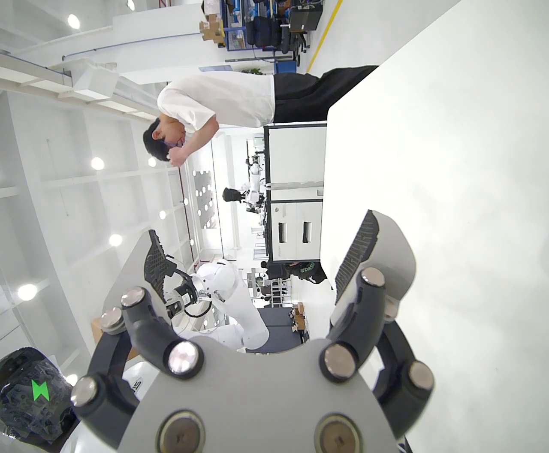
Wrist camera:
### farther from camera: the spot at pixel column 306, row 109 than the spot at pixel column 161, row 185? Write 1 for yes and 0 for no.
0

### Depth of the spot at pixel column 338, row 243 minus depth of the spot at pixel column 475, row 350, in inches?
About 17.4 inches

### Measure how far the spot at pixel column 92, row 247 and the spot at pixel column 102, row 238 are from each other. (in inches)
About 14.6 inches

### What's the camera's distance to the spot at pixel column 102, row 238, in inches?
About 250.3 inches

